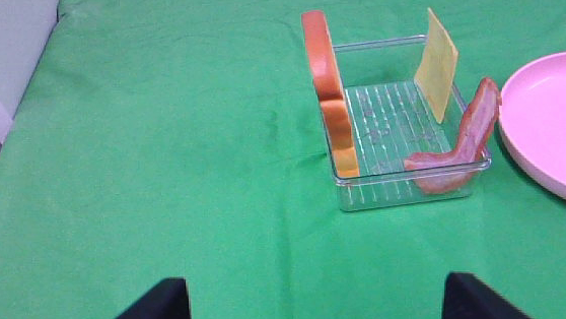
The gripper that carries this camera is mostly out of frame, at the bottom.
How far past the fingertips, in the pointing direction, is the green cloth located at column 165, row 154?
Roughly 37.9 cm
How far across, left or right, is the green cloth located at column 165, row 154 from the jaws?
14.3 cm left
